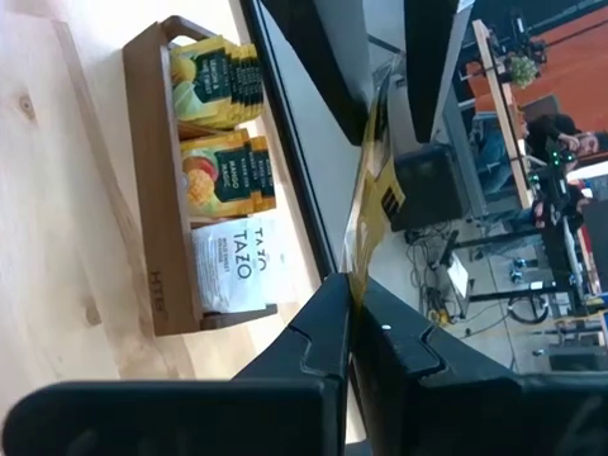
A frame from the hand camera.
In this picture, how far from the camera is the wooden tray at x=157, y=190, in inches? Around 13in.
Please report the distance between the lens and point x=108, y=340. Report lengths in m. Around 0.29m.
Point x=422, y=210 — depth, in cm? Around 272cm.
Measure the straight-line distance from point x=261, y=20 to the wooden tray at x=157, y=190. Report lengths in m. Around 0.29m.
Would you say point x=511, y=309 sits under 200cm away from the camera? No.
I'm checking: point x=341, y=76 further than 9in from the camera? No.
